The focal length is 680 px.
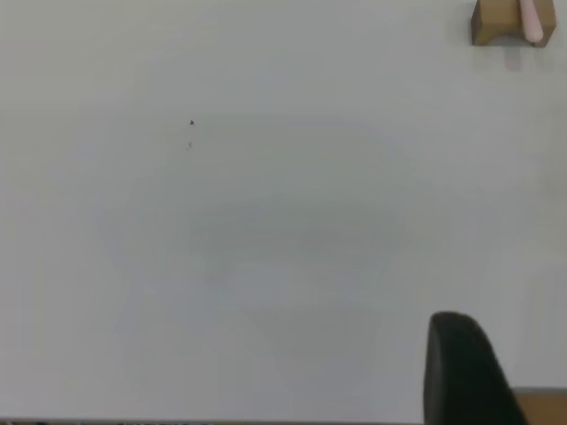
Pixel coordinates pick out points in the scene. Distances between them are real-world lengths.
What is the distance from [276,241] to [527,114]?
230mm

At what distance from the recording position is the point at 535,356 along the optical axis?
1.531 feet

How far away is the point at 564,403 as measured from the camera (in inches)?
56.17

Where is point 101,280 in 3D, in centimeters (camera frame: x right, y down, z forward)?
(-13.3, 5.0, 50.3)

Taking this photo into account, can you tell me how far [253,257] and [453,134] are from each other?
0.190 meters

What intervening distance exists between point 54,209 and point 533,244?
362mm

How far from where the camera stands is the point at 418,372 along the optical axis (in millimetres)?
466

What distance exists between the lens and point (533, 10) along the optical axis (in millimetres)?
547

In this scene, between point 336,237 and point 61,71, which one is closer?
point 336,237

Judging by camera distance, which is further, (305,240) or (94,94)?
(94,94)

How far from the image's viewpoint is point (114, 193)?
0.533 meters

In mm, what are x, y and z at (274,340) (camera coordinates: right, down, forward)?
(-7, 90, 479)

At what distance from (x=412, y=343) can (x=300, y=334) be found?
0.257ft

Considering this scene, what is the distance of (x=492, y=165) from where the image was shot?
530mm

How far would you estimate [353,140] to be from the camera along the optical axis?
544 mm

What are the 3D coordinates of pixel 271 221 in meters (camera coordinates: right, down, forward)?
(-0.009, 0.007, 0.517)

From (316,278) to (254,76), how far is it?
0.614 ft

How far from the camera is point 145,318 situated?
1.606ft

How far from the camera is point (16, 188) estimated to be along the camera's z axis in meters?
0.537

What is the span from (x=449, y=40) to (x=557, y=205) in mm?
171
